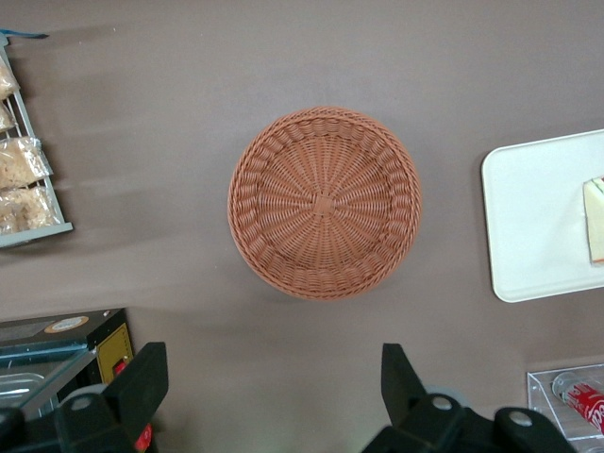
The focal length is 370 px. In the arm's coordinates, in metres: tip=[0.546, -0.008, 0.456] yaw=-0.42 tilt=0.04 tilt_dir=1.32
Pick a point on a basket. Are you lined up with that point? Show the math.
Basket: pixel (326, 195)
Where the gripper would land: (297, 228)
Error right in the picture: about 0.047 m
Error up in the picture: about 0.053 m
Picture right, in the arm's axes = (cos(yaw), sin(yaw)) = (cos(-0.42), sin(-0.42)) = (0.913, -0.408)
Picture up, in the arm's axes = (-sin(yaw), cos(yaw)) = (0.408, 0.913)
Move = error right * picture right + error up * picture up = 0.047 * (0.913, -0.408) + 0.053 * (0.408, 0.913) = (0.065, 0.029) m
Target = tip + move = (0.546, -0.008) + (0.065, 0.029) = (0.611, 0.021) m
Distance to move = sqrt(0.065^2 + 0.029^2) = 0.071 m
Lined up (within 0.02 m)? 0.071 >= 0.02, so no
